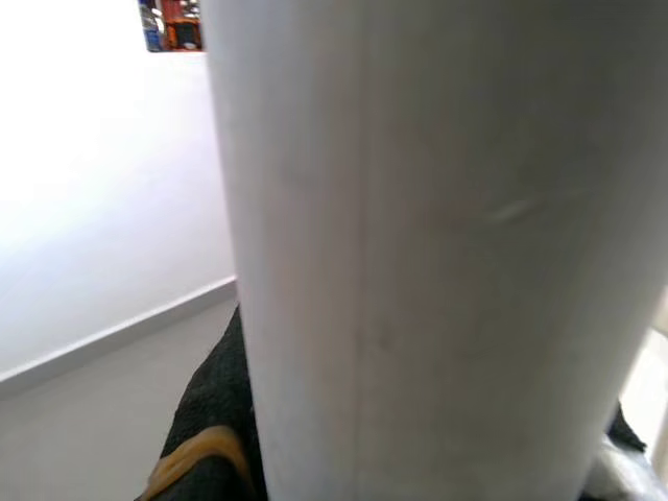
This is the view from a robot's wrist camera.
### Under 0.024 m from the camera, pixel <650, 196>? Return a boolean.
False

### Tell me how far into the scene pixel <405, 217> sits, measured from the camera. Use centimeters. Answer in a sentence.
Relative to the camera, pixel <405, 217> sits at a depth of 4.7 cm.

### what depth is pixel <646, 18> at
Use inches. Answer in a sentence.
The camera sees pixel <646, 18> at a depth of 1.6 in.

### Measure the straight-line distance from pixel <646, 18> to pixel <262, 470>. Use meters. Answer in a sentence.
Measured in 3D, the distance from pixel <646, 18> to pixel <262, 470> is 0.076 m.

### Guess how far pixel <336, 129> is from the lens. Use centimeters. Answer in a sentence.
In this image, the depth of pixel <336, 129> is roughly 4.6 cm.

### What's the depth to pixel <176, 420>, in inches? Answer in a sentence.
Looking through the camera, pixel <176, 420> is about 2.6 in away.

